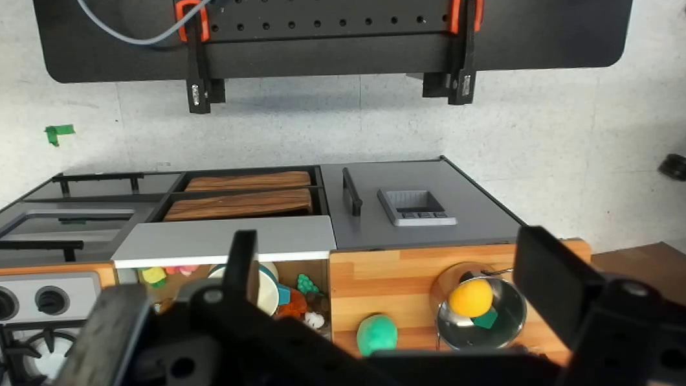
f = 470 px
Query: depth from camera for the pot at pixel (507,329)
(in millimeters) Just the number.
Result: 743
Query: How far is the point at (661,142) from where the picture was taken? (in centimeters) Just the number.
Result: 134.7
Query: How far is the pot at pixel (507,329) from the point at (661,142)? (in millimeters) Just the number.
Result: 927
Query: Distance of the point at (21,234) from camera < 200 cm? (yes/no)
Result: yes
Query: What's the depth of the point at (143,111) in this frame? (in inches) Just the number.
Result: 47.2
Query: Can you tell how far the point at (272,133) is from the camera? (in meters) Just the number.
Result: 1.242
